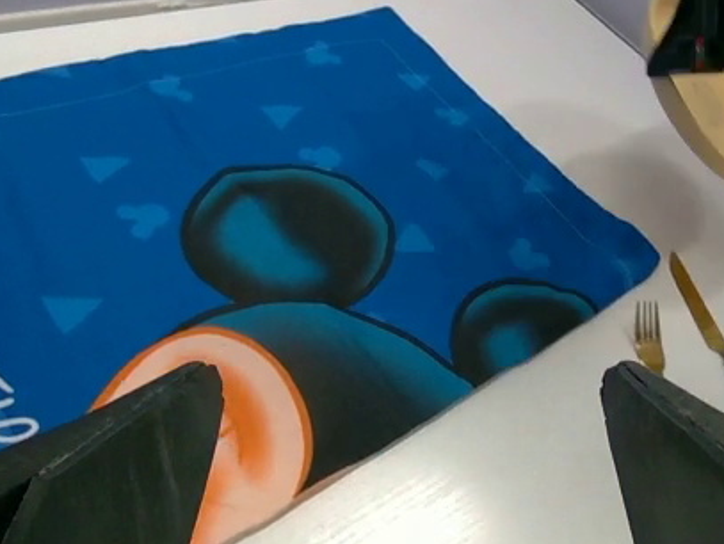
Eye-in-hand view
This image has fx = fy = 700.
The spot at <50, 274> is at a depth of 0.474m.
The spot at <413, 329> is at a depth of 0.500m.
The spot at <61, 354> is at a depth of 0.440m.
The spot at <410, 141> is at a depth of 0.632m.
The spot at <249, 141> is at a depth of 0.590m.
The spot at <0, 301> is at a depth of 0.455m.
